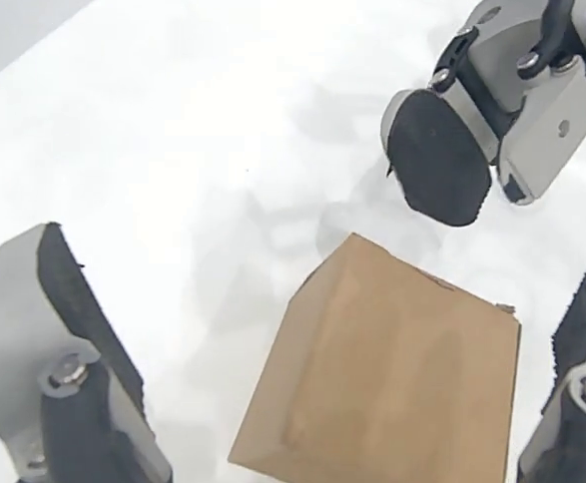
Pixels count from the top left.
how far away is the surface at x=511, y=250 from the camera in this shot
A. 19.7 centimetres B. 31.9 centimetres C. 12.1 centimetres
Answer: B
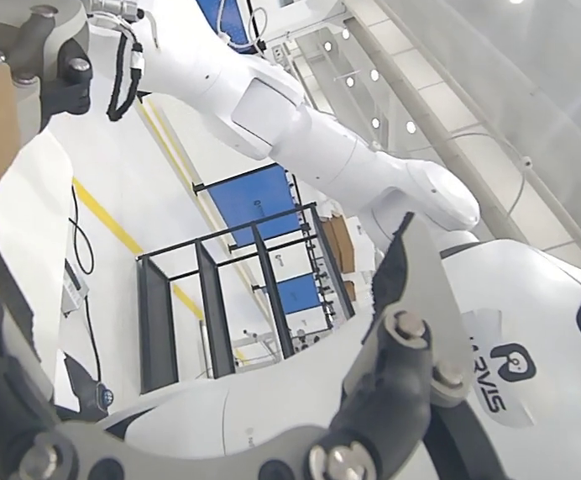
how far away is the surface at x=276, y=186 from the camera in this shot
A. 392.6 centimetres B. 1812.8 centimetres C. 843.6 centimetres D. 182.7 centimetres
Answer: A
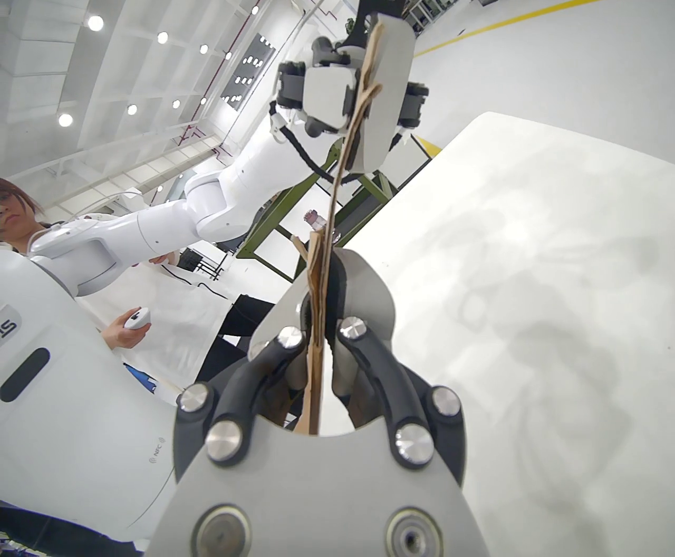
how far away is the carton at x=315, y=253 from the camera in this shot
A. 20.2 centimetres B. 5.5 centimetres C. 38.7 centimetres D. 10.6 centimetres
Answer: D
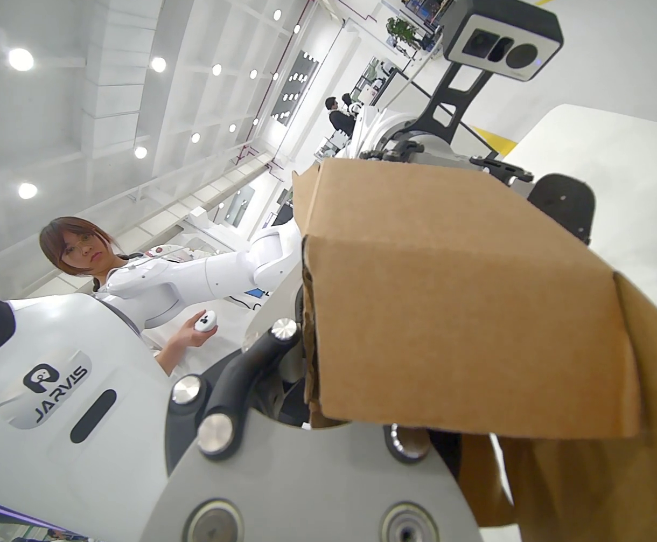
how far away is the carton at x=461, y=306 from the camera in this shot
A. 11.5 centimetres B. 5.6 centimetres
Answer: B
